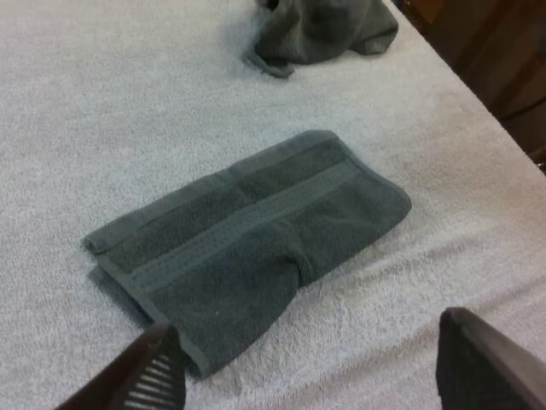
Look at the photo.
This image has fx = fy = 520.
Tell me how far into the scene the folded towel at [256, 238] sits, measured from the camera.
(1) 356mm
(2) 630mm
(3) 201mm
(1) 356mm
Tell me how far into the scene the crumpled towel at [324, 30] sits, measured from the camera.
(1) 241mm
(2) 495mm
(2) 495mm
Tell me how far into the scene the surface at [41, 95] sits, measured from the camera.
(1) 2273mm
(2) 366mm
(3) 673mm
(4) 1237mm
(2) 366mm
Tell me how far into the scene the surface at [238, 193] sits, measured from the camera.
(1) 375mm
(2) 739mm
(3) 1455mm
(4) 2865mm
(1) 375mm
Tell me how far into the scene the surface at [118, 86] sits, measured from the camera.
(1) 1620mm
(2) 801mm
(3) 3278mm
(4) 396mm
(4) 396mm
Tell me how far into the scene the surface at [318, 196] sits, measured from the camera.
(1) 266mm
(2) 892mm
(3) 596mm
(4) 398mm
(4) 398mm
